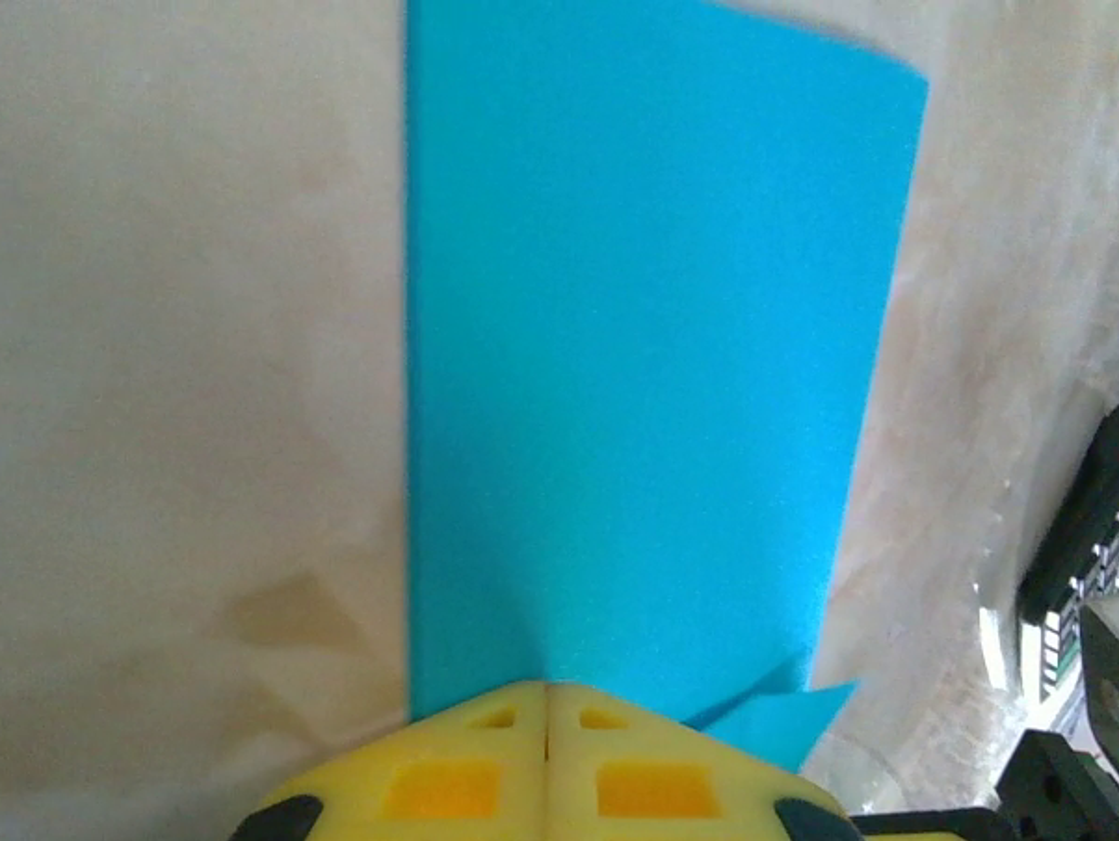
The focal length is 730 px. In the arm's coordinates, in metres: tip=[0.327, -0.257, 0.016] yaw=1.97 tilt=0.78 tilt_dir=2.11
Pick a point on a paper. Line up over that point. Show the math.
Paper: at (645, 373)
Spot straight below the gripper: (536, 712)
Offset right in the image ~ 0.017 m
Offset up in the image ~ 0.043 m
Image right, in the arm's axes = (cos(yaw), sin(yaw)) = (cos(1.97), sin(1.97)) = (-0.389, 0.921)
Image up, in the arm's axes = (-sin(yaw), cos(yaw)) = (-0.921, -0.389)
Move = offset right * image right + offset up * image up = 0.017 * (-0.389, 0.921) + 0.043 * (-0.921, -0.389) = (-0.046, -0.001) m
Target = tip + move = (0.327, -0.257) + (-0.046, -0.001) = (0.281, -0.258) m
Length of the move = sqrt((-0.046)**2 + (-0.001)**2) = 0.046 m
Lined up to begin with (within 0.02 m)? 0.046 >= 0.02, so no
